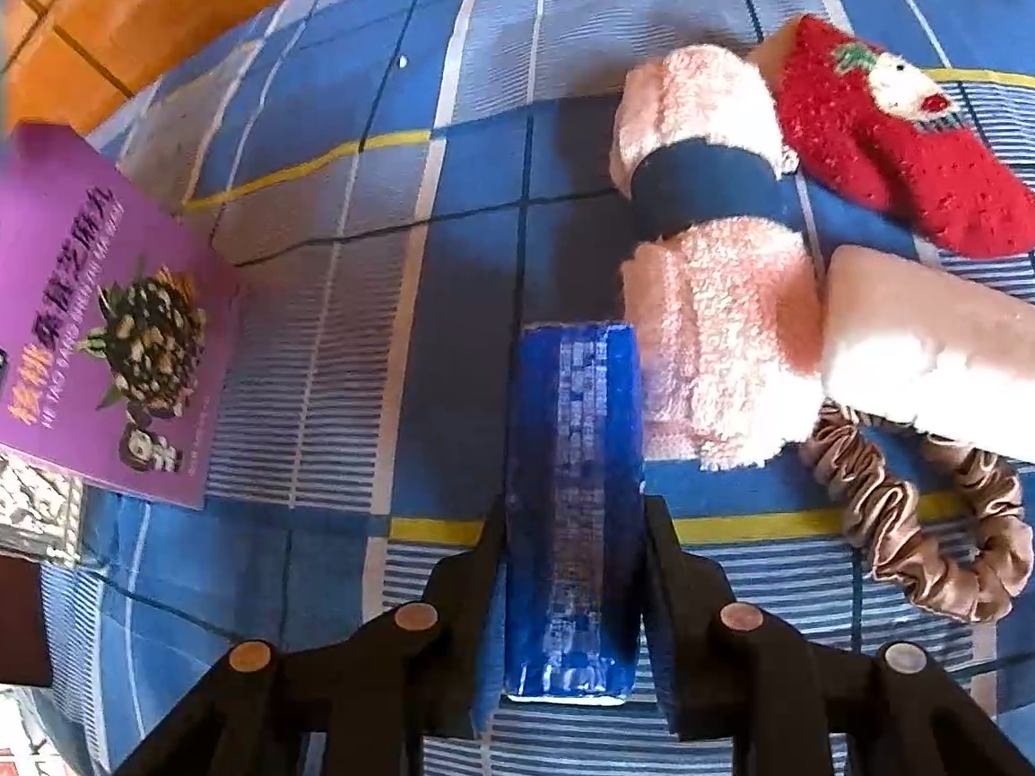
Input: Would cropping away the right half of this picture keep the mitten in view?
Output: no
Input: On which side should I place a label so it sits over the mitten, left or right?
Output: right
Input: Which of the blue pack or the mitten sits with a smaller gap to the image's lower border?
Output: the blue pack
